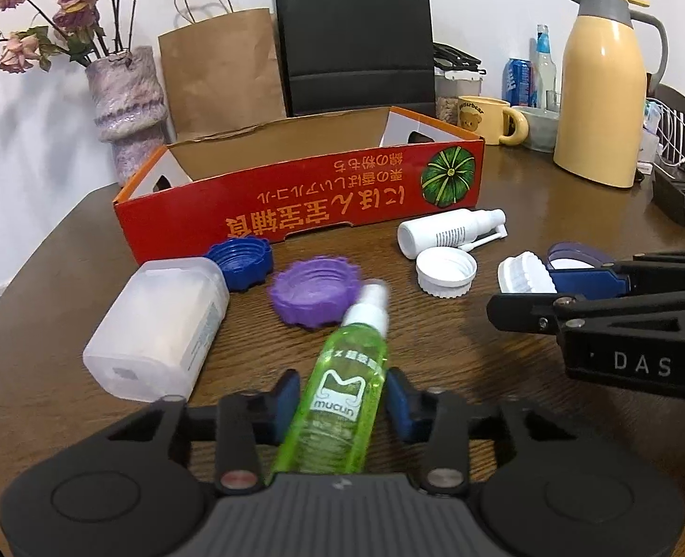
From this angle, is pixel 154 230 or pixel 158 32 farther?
pixel 158 32

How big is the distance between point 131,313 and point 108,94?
1.569ft

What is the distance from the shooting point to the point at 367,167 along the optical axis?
11.01 inches

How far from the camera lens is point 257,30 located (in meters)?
0.48

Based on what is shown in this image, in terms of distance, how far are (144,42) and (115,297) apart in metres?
0.55

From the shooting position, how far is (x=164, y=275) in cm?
19.5

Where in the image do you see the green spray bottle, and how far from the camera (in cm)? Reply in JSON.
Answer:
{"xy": [341, 391], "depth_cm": 12.5}

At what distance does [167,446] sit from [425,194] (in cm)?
29.4

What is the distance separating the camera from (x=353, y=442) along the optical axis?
0.11 m

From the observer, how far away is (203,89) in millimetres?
518

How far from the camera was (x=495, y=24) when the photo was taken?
59.4 cm

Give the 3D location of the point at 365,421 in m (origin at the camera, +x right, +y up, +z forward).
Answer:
(0.008, -0.052, 0.121)

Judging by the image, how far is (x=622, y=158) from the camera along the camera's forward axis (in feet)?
1.19

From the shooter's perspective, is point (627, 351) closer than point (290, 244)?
Yes

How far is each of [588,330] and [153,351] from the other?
18.6 cm

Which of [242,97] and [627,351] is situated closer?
[627,351]

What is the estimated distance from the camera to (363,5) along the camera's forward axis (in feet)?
1.49

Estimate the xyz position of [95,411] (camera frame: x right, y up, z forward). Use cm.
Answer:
(-14.8, -7.8, 16.2)
